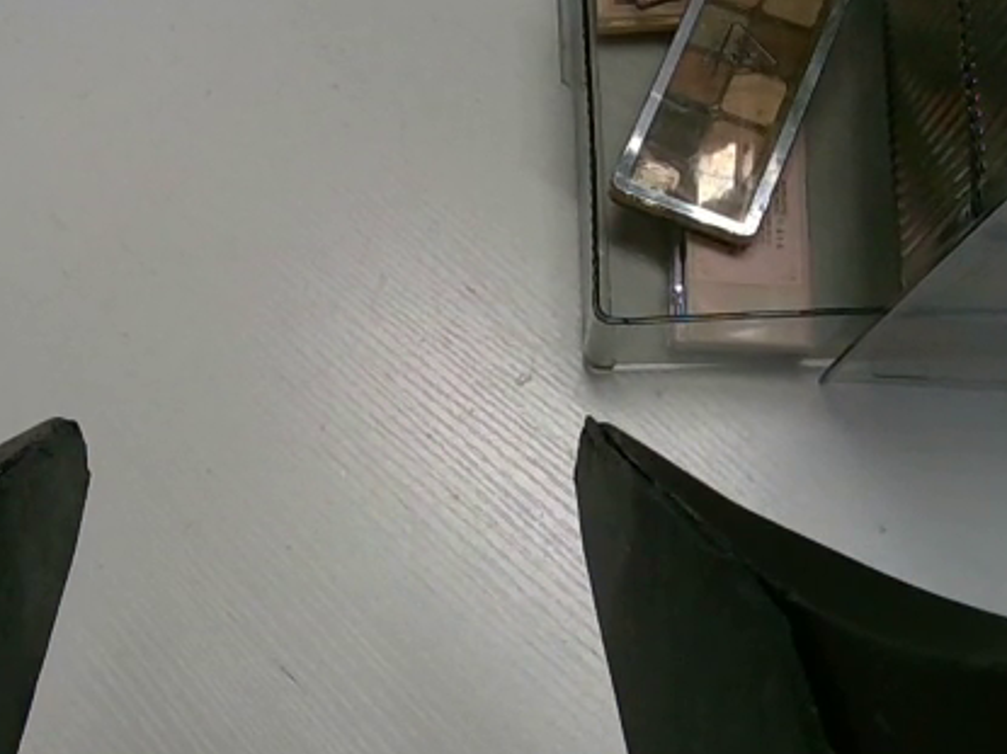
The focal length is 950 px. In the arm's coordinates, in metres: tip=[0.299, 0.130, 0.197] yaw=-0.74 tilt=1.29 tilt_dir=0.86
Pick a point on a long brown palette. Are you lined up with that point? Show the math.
Long brown palette: pixel (743, 61)
Where the gripper would land if lowered straight down: (415, 602)
Gap right in the image ~ 0.121 m
Gap up in the image ~ 0.176 m
Image right, in the arm's axes = (cos(yaw), sin(yaw)) = (cos(-0.74), sin(-0.74)) = (0.738, -0.674)
Image up, in the arm's axes = (-sin(yaw), cos(yaw)) = (0.674, 0.738)
Move = gap right * image right + gap up * image up = 0.121 * (0.738, -0.674) + 0.176 * (0.674, 0.738) = (0.208, 0.048) m
Goal = tip + move = (0.299, 0.130) + (0.208, 0.048) = (0.507, 0.178) m
Length of the move = sqrt(0.208**2 + 0.048**2) = 0.213 m
Lined up (within 0.02 m)? 0.213 >= 0.02, so no
